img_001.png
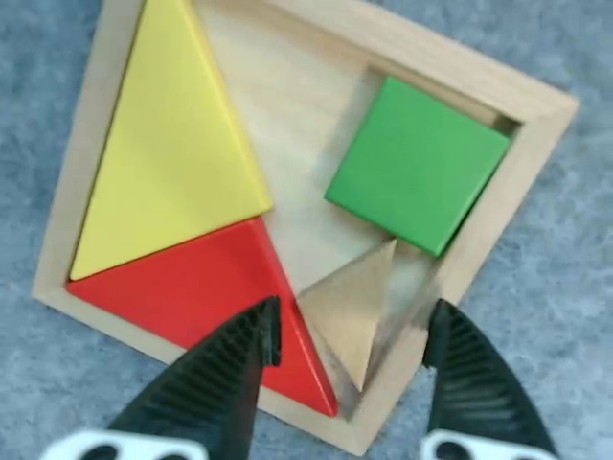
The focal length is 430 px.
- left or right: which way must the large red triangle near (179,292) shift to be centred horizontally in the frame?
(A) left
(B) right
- B
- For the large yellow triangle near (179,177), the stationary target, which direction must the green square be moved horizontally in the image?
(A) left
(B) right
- A
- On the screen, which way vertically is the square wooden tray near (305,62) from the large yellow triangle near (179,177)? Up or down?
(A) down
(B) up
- B
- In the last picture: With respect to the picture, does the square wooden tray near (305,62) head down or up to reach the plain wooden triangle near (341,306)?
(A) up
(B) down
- B
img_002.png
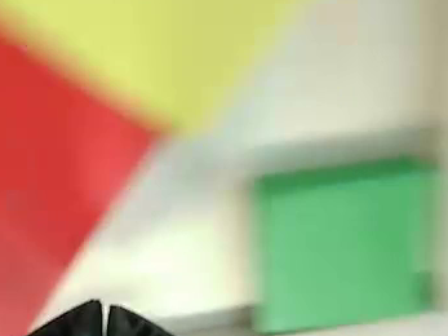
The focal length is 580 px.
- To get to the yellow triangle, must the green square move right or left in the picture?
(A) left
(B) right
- A
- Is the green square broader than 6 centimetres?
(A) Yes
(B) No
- B
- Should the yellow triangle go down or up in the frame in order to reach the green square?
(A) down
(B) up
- A
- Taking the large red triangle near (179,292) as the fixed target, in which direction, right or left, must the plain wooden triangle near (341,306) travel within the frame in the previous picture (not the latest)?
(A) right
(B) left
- B
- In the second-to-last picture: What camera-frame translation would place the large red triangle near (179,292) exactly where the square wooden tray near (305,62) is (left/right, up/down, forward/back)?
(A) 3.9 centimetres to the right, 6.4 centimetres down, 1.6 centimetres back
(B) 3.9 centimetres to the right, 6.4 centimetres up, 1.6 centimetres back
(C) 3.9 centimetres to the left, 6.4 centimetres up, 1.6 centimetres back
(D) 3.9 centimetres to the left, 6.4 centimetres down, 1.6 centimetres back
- B
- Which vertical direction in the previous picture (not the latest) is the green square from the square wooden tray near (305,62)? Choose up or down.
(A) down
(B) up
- A
